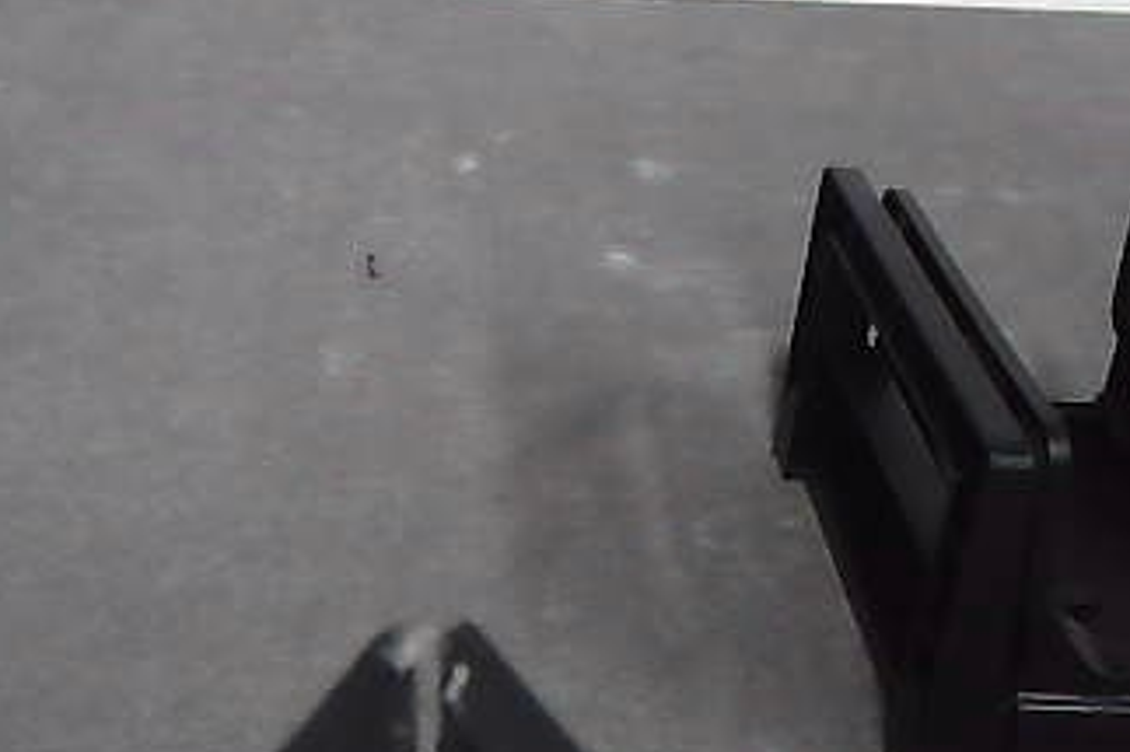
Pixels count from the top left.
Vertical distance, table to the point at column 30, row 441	0.000 m.
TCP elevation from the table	0.138 m.
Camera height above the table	0.223 m.
